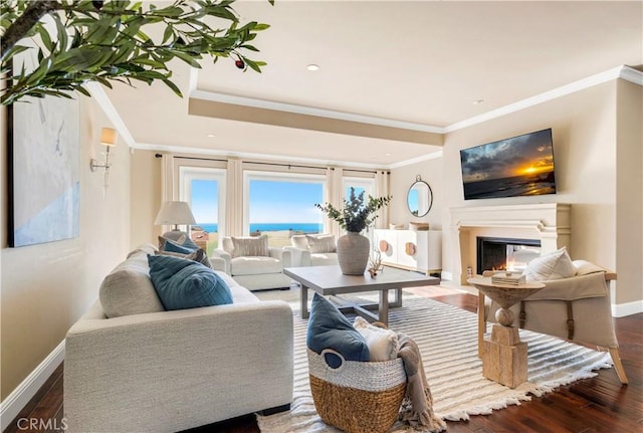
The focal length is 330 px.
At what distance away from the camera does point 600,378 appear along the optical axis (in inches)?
85.0

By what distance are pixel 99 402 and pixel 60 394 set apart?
35.6 inches

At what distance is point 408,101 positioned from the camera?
14.1ft

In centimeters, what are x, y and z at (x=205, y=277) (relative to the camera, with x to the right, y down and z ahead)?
(-59, 31, 170)

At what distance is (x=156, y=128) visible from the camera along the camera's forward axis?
15.1 feet

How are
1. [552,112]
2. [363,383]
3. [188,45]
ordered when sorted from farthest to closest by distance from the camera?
1. [552,112]
2. [363,383]
3. [188,45]

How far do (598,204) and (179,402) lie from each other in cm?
427

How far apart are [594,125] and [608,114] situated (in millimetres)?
157

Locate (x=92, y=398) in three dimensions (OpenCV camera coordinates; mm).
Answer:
(-941, 749, 1368)

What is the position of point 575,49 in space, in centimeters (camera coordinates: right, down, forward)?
(230, -151, 302)

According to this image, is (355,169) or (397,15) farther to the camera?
(355,169)

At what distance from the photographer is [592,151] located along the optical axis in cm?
363

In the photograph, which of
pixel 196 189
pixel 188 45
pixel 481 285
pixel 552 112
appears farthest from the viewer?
pixel 196 189

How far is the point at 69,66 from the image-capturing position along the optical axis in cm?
58

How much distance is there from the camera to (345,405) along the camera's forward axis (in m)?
1.57

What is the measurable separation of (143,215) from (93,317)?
478cm

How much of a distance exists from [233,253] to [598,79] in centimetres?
502

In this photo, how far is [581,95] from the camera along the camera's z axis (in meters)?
3.72

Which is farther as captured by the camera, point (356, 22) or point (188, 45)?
point (356, 22)

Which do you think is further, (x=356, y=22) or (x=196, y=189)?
(x=196, y=189)

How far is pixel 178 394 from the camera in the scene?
4.96 feet

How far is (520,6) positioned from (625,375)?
2.59 metres

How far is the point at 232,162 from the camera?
6.24m
